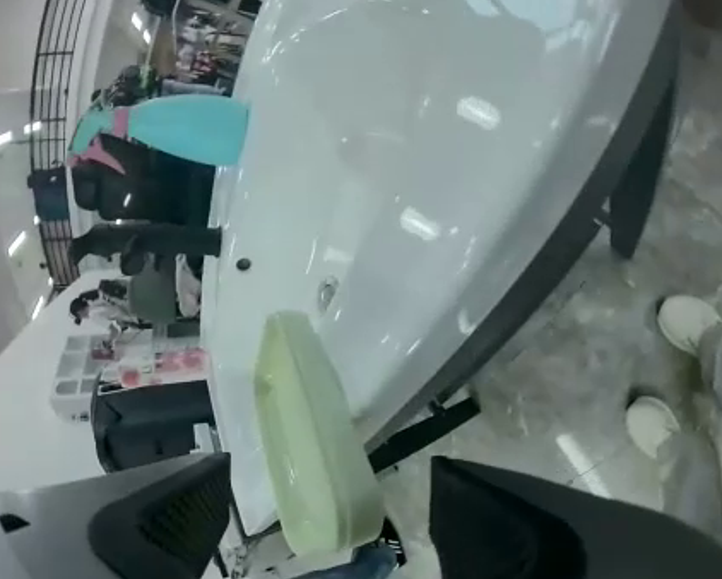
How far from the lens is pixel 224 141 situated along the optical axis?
247 mm

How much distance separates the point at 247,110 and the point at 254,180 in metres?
0.080

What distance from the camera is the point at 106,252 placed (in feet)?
0.778

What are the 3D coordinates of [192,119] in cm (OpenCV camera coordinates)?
(-16.8, -18.6, 21.8)

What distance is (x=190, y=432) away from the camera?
3.394 feet

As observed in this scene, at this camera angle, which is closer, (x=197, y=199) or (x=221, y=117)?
(x=221, y=117)

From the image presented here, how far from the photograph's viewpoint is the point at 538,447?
0.609 m

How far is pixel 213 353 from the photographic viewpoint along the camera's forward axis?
41.5 cm

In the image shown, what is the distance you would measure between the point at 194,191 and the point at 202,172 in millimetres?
87

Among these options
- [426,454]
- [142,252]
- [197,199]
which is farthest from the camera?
[197,199]

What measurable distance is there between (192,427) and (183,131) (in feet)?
4.524

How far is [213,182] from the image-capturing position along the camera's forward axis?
37.51 inches

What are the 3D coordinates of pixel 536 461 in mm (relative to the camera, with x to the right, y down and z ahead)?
(546, 489, 604)

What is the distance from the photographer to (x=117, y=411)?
85.1 cm

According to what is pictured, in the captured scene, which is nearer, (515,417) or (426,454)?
(515,417)

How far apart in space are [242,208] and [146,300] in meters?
1.304

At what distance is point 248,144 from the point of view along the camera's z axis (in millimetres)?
256

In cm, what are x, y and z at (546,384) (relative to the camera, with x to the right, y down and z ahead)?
(53.3, 24.8, 62.8)

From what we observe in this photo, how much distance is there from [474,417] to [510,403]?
0.415ft

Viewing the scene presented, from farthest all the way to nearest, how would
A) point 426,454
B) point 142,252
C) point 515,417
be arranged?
point 426,454
point 515,417
point 142,252

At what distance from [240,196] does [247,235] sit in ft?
0.159

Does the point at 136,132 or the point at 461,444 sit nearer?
the point at 136,132

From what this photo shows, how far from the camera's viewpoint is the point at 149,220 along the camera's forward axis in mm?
1178
